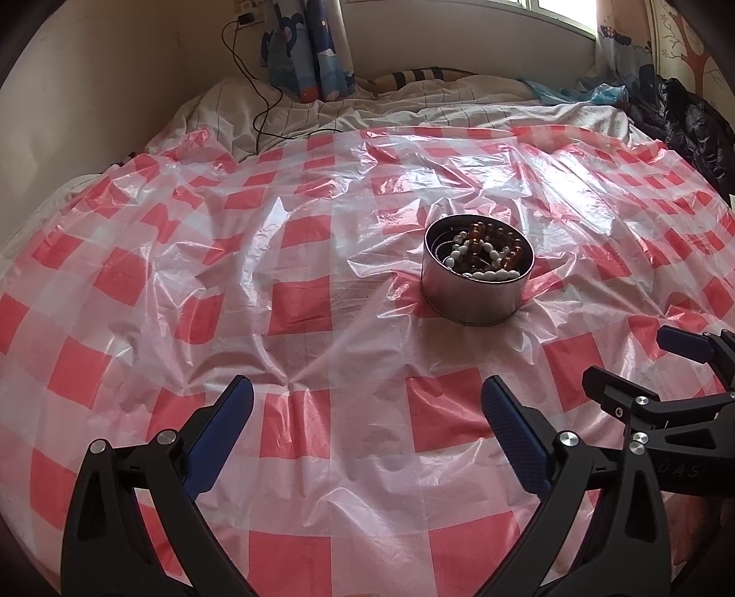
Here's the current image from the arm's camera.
Which is the more faraway one, pixel (x=173, y=251) or pixel (x=264, y=367)?
pixel (x=173, y=251)

I'd like the distance from the camera to pixel (x=500, y=262). (in cm) Round it.
22 centimetres

So how much further back is pixel (x=449, y=343) than pixel (x=354, y=438), then (cm)? Round it.
4 centimetres

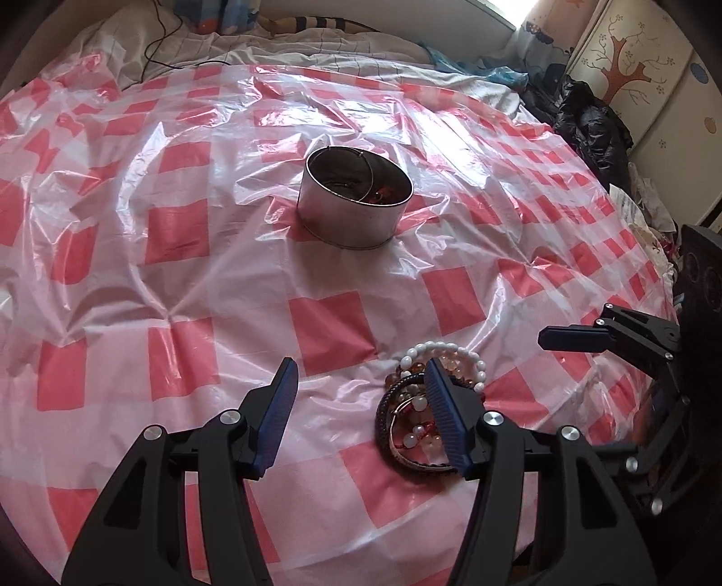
Which is the more faraway one, pixel (x=518, y=228) or pixel (x=247, y=311)?
pixel (x=518, y=228)

I'd like the distance from the camera to pixel (x=240, y=169). (in cm) Round it.
24 centimetres

